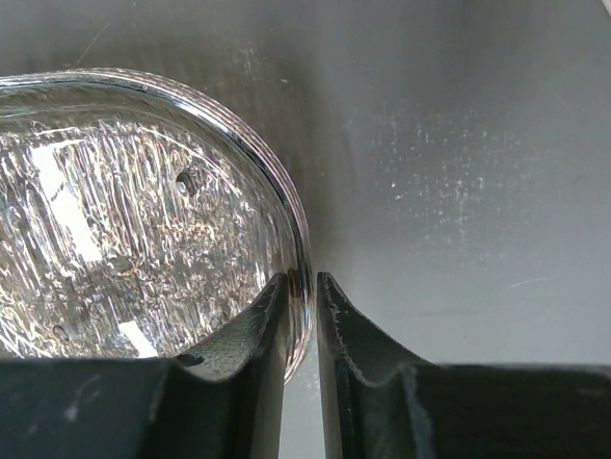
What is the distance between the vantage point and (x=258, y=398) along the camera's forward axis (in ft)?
0.229

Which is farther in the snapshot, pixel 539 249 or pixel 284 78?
pixel 539 249

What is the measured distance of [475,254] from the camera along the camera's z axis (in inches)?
6.35

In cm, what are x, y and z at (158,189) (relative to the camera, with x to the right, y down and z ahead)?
(-5.2, -1.4, 14.4)

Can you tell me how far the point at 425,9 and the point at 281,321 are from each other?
0.103 metres

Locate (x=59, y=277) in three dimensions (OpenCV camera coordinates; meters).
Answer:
(-0.097, 0.019, 0.160)

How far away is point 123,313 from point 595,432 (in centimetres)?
16.8

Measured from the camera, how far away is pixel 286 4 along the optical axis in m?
0.124

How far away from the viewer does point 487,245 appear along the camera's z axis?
0.159m

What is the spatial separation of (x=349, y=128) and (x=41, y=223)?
118mm

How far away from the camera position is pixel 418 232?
0.158 metres

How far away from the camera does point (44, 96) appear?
133 mm

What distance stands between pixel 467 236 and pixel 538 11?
0.079m

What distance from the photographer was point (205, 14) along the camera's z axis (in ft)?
0.416

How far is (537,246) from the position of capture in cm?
15.8

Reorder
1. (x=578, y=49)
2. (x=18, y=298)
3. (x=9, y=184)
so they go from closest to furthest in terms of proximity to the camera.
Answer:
(x=578, y=49) → (x=9, y=184) → (x=18, y=298)

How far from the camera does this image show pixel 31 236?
0.153 metres

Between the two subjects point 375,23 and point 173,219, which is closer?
point 375,23

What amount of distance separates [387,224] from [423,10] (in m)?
0.074

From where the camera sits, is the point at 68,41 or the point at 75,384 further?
the point at 68,41

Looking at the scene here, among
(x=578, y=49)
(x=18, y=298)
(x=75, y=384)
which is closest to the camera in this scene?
(x=75, y=384)

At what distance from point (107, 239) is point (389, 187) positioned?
0.351 ft

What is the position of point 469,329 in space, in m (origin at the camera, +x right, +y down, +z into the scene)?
(0.073, 0.044, 0.179)
